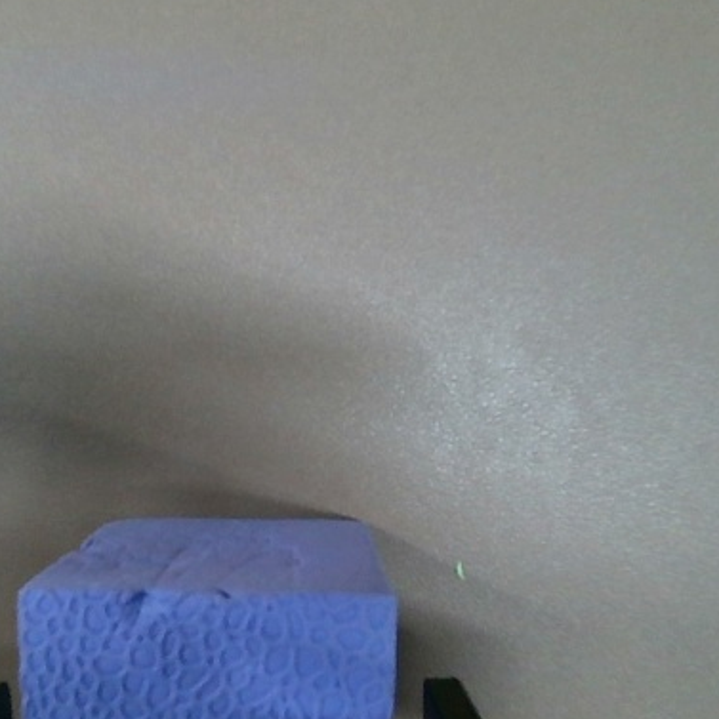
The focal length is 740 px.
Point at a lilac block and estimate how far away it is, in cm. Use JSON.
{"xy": [210, 658], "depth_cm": 11.1}
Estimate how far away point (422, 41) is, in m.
0.16
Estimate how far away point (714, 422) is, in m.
0.16
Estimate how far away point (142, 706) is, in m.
0.11
